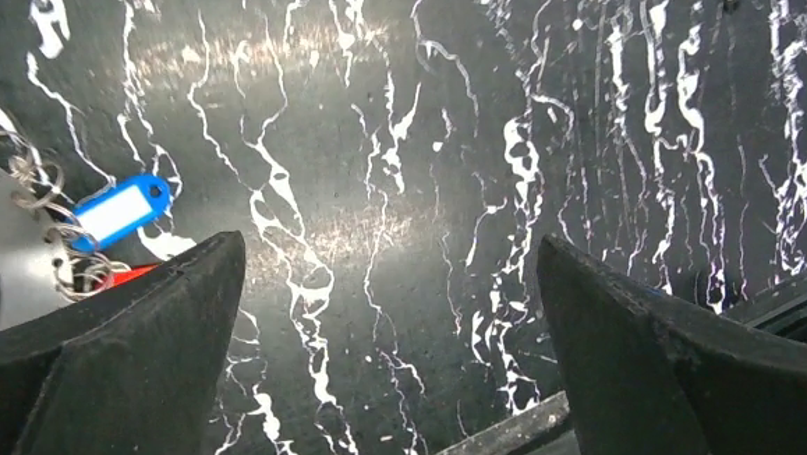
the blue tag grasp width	0.023 m
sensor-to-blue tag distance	0.254 m
